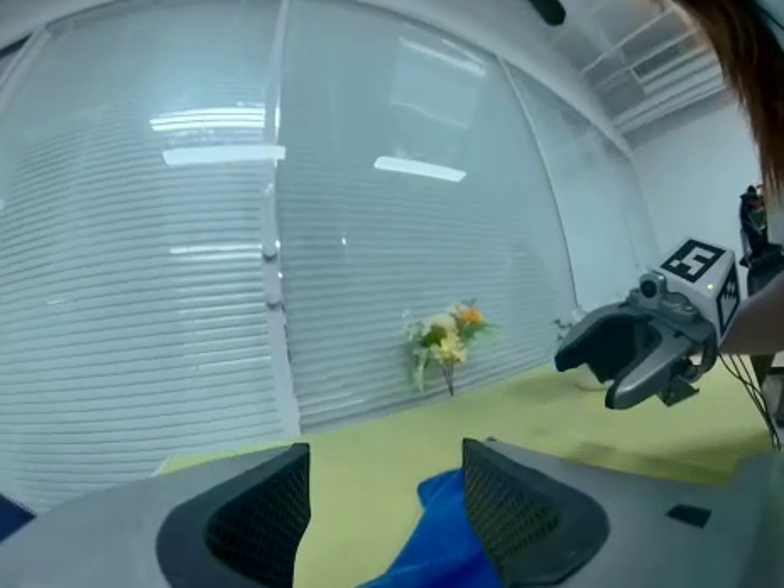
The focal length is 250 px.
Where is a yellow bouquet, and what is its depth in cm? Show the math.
Location: (440, 340)
Edges: (416, 385), (464, 303)
Size in pixels = √((464 - 416)² + (385 - 303)²) = 95 px
True size ≈ 21.0 cm
Distance = focal length · true size / size in pixels = 250 · 21.0 / 95 = 55.3 cm
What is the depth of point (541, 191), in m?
0.85
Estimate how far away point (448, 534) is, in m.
0.18
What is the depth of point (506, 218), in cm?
74.9
